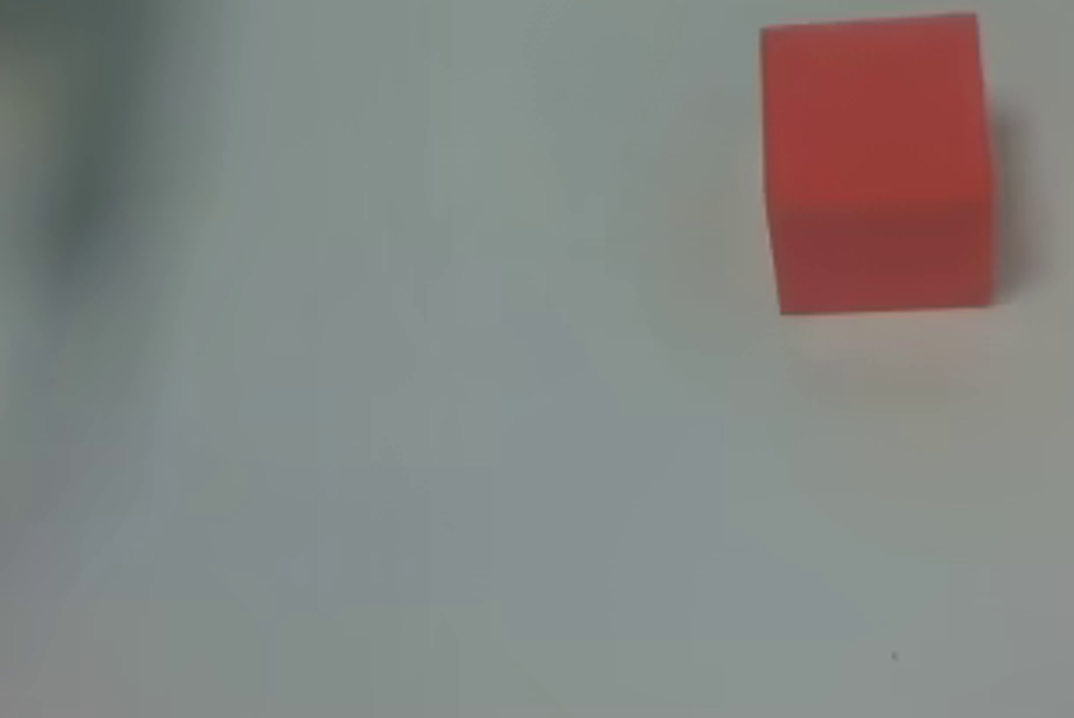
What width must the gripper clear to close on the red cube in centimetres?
3.6 centimetres, roughly.

